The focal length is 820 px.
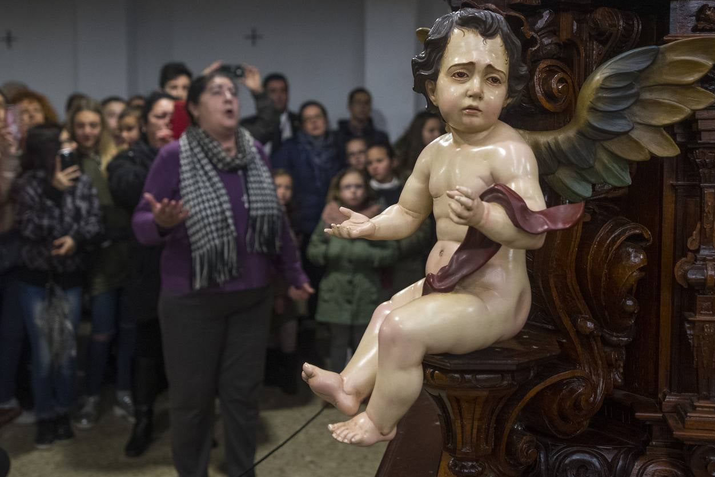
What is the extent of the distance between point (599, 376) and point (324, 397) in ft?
1.94

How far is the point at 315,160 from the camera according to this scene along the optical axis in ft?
16.9

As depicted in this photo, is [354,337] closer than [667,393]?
No

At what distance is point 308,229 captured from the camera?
16.3 ft

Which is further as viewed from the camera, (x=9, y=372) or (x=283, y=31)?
(x=283, y=31)

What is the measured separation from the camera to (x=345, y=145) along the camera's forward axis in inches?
214

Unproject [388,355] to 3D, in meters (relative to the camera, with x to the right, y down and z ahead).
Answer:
(0.05, 0.19, 1.32)

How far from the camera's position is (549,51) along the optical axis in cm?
161

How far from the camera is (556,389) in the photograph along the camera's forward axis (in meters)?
1.58

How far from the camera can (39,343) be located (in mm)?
3833

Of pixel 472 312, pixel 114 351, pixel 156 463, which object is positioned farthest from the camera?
pixel 114 351

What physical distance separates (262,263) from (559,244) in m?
1.56

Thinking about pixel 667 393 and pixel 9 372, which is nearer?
pixel 667 393

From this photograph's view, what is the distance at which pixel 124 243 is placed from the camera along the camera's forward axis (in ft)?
13.6

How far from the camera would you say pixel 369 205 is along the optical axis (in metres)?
3.86

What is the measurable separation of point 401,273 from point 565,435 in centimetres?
242

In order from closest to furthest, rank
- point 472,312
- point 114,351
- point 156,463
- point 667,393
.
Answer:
point 472,312
point 667,393
point 156,463
point 114,351

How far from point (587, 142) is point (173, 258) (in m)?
1.81

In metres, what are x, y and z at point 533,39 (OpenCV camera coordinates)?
(0.34, -0.38, 1.57)

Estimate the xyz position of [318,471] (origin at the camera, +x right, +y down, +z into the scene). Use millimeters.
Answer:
(-165, 986, 3479)

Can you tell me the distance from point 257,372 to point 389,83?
4.12m

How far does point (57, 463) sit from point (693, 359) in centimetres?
299

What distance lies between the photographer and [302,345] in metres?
4.72
